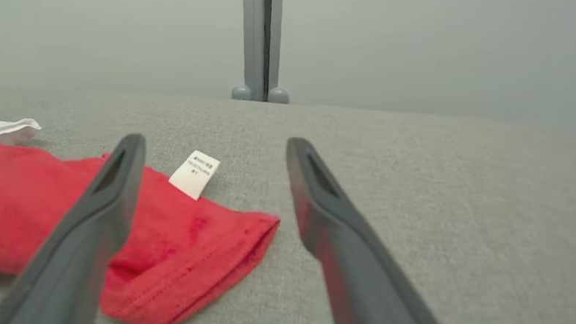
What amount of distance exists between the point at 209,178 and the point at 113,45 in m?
0.549

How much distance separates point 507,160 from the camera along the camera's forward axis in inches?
12.64

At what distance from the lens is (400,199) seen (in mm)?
267

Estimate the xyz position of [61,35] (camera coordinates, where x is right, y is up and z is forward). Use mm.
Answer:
(-456, 254, 637)

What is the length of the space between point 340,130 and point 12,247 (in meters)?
0.267

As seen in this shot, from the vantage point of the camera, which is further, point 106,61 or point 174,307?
point 106,61

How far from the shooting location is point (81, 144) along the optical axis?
290 mm

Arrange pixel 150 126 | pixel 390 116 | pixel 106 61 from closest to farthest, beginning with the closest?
pixel 150 126 → pixel 390 116 → pixel 106 61

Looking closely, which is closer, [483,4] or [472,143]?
[472,143]

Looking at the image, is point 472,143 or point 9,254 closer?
point 9,254

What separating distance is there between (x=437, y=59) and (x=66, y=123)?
0.551 metres

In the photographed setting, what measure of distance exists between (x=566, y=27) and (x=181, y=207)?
24.14 inches

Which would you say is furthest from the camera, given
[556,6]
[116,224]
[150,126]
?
[556,6]

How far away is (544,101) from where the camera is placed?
0.631 m

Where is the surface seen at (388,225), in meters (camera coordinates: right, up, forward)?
(0.061, -0.039, 0.246)

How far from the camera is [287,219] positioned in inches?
9.38

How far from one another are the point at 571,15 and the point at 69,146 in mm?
671

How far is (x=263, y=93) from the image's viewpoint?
0.691 m

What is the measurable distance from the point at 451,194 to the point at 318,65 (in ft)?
1.346

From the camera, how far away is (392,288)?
0.071 meters

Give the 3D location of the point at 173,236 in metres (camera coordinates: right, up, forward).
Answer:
(-0.065, -0.042, 0.199)

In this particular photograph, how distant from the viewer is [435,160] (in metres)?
0.313

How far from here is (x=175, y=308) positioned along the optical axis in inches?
6.70
